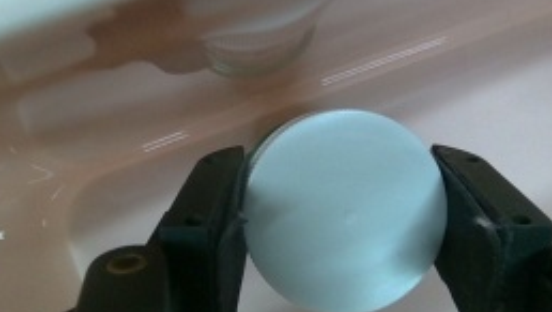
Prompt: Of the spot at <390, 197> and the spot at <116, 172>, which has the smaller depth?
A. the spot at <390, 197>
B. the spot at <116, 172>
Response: A

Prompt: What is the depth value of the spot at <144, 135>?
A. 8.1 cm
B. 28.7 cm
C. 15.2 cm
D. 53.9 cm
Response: C

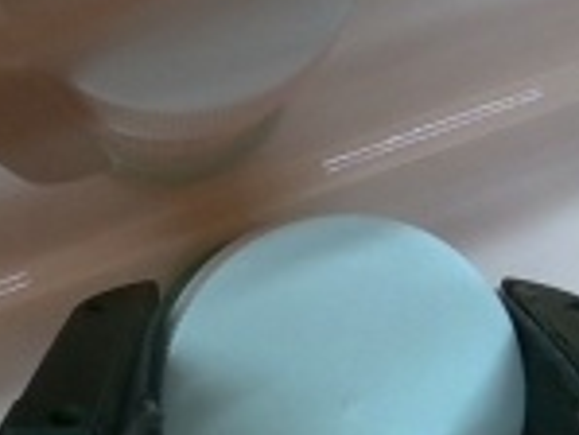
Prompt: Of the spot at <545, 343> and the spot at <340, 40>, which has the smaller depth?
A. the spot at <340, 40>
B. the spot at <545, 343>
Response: B

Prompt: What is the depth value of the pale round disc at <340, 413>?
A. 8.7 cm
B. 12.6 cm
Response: A

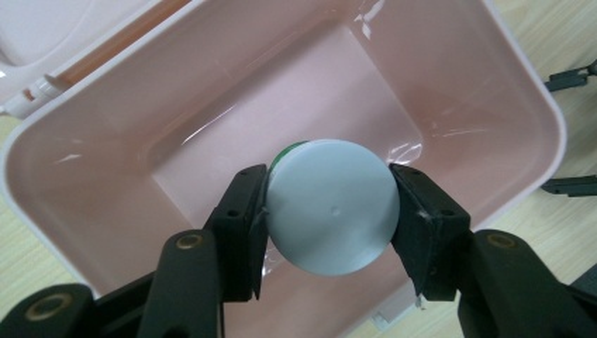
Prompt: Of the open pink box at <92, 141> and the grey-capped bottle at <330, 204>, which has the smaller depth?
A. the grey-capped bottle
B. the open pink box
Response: A

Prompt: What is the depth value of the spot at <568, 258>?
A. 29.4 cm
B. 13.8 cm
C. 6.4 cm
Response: A

